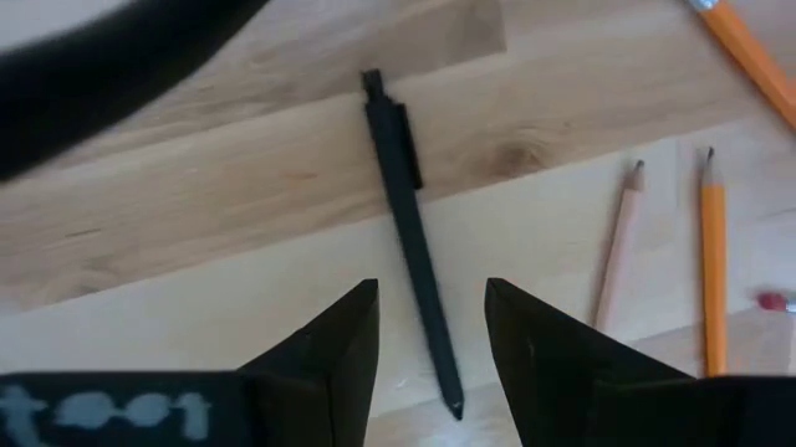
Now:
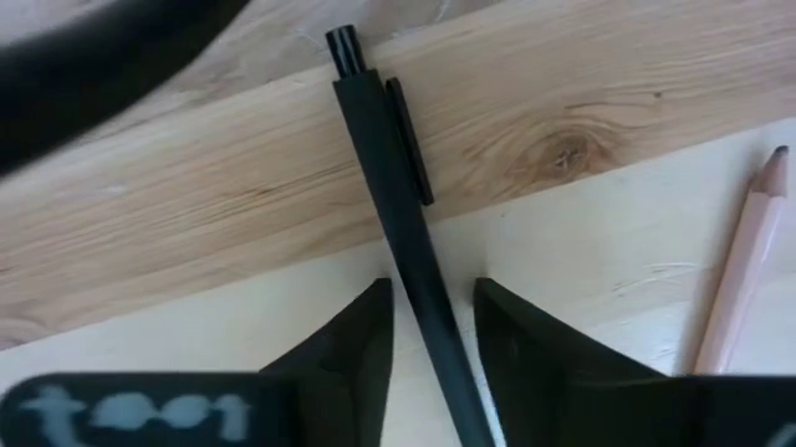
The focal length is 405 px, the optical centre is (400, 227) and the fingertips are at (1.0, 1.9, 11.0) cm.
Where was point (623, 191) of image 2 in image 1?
[547, 186]
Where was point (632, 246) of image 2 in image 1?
[554, 224]
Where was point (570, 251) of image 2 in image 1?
[514, 225]
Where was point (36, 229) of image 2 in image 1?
[125, 198]
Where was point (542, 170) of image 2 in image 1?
[496, 170]
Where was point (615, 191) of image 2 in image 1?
[542, 185]
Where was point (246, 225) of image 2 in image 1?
[289, 200]
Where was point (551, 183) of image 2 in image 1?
[501, 178]
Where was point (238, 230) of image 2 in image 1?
[283, 204]
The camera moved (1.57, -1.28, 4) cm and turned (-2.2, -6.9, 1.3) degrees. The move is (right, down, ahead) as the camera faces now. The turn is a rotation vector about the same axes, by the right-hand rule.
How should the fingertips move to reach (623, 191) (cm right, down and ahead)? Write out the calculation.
Match in image 1: (547, 186)
Lens distortion: small
With the camera's turn undone = (547, 186) rotated by (2.2, 6.9, -1.3) degrees = (605, 163)
Shift in y = 163 - 191 = -28 px
Pixels from centre = 163 - 227 = -64 px
Depth = (focal length * move down - pixels from centre * move ahead) / shift = (405 * (-1.28) - (-64) * 4) / (-28) = (-518.4 - (-256)) / (-28) = -262.4 / (-28) = 9.4 cm
Right of the camera = (x - centre x) * depth / focal length = (623 - 400) * 9.4 / 405 = 5.2 cm
Down from the camera = (y - centre y) * depth / focal length = (191 - 227) * 9.4 / 405 = -0.8 cm
From the fingertips = (right, down, depth) - fingertips = (5.2, -0.8, 9.4) - (1.0, 1.9, 11.0) = (4.2, -2.7, -1.6) cm
If I closed now, would that point be between the fingertips? no
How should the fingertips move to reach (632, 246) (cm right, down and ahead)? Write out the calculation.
Match in image 1: (554, 224)
Lens distortion: small
With the camera's turn undone = (554, 224) rotated by (2.2, 6.9, -1.3) degrees = (613, 204)
Shift in y = 204 - 246 = -42 px
Pixels from centre = 204 - 227 = -23 px
Depth = (focal length * move down - pixels from centre * move ahead) / shift = (405 * (-1.28) - (-23) * 4) / (-42) = (-518.4 - (-92)) / (-42) = -426.4 / (-42) = 10.2 cm
Right of the camera = (x - centre x) * depth / focal length = (632 - 400) * 10.2 / 405 = 5.8 cm
Down from the camera = (y - centre y) * depth / focal length = (246 - 227) * 10.2 / 405 = 0.5 cm
From the fingertips = (right, down, depth) - fingertips = (5.8, 0.5, 10.2) - (1.0, 1.9, 11.0) = (4.8, -1.4, -0.8) cm
If I closed now, would that point be between the fingertips? maybe
